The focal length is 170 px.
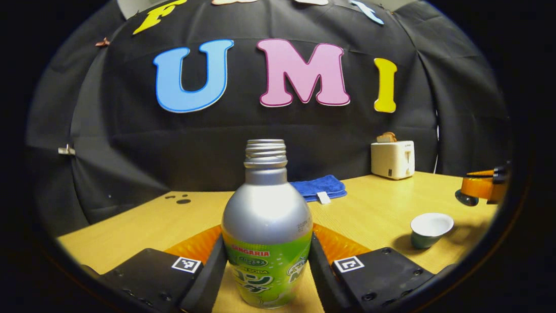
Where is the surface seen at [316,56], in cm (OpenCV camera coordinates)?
(14.8, -41.6, 49.4)

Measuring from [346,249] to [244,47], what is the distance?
65.3 centimetres

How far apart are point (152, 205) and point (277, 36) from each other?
34.15 inches

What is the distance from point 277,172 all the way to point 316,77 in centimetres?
54.2

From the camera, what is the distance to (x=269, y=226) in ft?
0.28

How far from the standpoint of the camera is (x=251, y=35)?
0.45m

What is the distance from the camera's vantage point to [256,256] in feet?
0.28

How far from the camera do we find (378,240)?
240 mm

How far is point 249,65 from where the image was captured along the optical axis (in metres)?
0.48

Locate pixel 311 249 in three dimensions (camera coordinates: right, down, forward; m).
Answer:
(0.026, 0.079, 0.104)

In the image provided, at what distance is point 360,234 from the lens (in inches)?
11.02

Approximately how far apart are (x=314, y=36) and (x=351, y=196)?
0.70 meters

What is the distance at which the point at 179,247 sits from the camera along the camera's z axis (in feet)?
0.28

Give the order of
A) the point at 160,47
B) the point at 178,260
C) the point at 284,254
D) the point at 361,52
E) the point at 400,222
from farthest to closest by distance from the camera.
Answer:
the point at 361,52 → the point at 160,47 → the point at 400,222 → the point at 284,254 → the point at 178,260

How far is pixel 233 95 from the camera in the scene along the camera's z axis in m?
0.50

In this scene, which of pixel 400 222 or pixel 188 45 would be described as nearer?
pixel 400 222

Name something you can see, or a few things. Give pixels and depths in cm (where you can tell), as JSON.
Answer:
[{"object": "teacup", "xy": [430, 229]}, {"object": "wooden table", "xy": [146, 222], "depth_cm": 34.0}, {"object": "silver bottle", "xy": [267, 227], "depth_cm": 8.7}]

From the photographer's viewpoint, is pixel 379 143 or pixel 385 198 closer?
pixel 385 198
